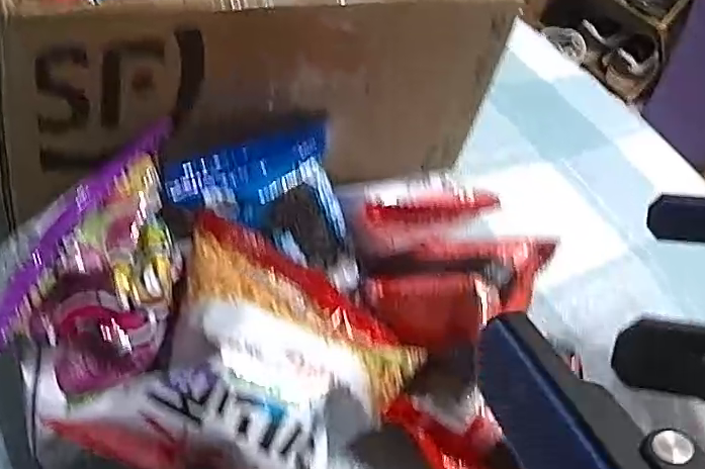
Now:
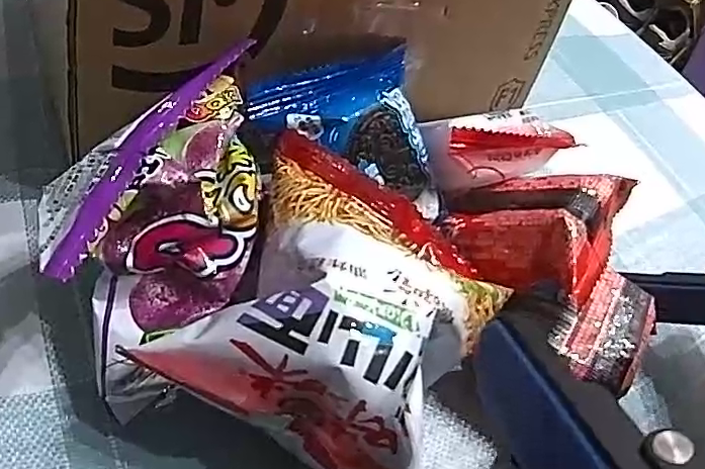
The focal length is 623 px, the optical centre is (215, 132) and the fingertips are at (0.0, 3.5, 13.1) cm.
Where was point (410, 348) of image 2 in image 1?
[301, 422]
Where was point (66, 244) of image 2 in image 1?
out of view
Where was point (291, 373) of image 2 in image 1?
[192, 444]
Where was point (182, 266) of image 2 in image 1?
[100, 340]
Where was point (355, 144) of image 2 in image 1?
[271, 219]
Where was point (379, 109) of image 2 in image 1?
[295, 186]
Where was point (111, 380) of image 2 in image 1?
[41, 441]
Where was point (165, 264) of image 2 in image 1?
[85, 338]
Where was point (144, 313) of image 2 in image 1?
[68, 381]
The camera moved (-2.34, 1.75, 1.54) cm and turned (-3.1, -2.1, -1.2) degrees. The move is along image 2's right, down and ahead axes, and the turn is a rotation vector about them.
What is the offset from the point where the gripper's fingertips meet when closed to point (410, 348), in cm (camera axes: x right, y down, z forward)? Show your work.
Match in image 1: (301, 422)
Lens distortion: too large to triangulate
Depth ~ 15.3 cm
Right of the camera ~ 5.2 cm
Down from the camera ~ 5.8 cm
From the fingertips = (right, down, depth) - fingertips = (5.2, 5.8, 15.3) - (0.0, 3.5, 13.1) = (5.2, 2.3, 2.2) cm
Between the fingers? no
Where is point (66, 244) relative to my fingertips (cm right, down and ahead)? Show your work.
Match in image 1: out of view, so can't triangulate
Depth ~ 17.9 cm
Right of the camera = (x - centre x) * depth / focal length = (66 - 215) * 17.9 / 623 = -4.3 cm
Down from the camera = (y - centre y) * depth / focal length = (244 - 132) * 17.9 / 623 = 3.2 cm
From the fingertips = (right, down, depth) - fingertips = (-4.3, 3.2, 17.9) - (0.0, 3.5, 13.1) = (-4.3, -0.3, 4.8) cm
Between the fingers? no
